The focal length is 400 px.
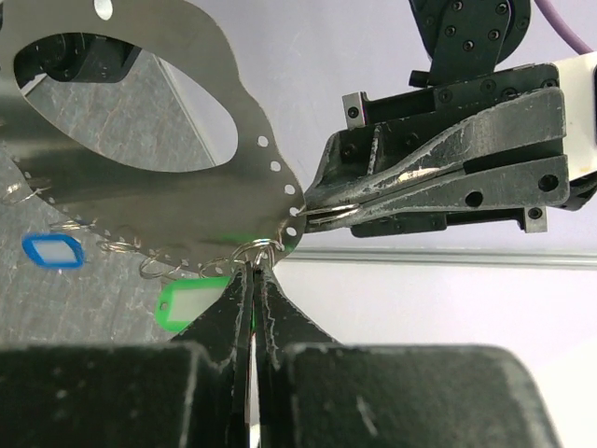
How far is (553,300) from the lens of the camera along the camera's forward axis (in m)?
0.89

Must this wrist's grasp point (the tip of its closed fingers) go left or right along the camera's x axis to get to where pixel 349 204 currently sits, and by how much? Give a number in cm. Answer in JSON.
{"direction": "right", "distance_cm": 3.6}

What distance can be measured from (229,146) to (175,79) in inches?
7.19

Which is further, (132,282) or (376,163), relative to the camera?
(132,282)

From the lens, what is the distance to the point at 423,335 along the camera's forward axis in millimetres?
900

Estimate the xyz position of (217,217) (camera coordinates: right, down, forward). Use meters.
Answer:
(-0.032, -0.002, 0.158)

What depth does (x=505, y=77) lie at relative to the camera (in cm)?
19.1

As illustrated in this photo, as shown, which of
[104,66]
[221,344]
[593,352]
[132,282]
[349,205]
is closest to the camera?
[221,344]

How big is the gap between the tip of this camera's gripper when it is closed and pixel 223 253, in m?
0.02

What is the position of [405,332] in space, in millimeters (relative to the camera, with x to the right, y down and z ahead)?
(232, 239, 912)

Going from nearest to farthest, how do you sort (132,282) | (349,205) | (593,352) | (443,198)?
(349,205), (443,198), (132,282), (593,352)

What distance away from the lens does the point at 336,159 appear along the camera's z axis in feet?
0.68

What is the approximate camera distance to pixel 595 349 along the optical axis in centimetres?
81.4

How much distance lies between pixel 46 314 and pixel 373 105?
1.426ft

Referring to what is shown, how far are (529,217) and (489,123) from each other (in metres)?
0.06

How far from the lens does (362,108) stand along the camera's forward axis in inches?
8.63

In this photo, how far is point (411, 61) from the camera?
2.161 ft

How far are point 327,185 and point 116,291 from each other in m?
0.48

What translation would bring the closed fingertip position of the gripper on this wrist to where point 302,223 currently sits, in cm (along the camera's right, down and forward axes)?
(1.8, -1.7, 0.5)

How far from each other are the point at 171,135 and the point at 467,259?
2.366 feet

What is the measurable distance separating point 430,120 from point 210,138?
689 mm

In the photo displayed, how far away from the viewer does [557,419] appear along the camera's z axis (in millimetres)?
753

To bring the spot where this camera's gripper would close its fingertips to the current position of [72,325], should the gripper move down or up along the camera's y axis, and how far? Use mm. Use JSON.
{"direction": "down", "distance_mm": 110}

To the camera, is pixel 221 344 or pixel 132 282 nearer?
pixel 221 344

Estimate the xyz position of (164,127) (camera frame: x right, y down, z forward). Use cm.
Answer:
(-22.6, -16.3, 66.0)

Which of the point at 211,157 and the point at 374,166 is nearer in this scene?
the point at 374,166

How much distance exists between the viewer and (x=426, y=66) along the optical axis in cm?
66.2
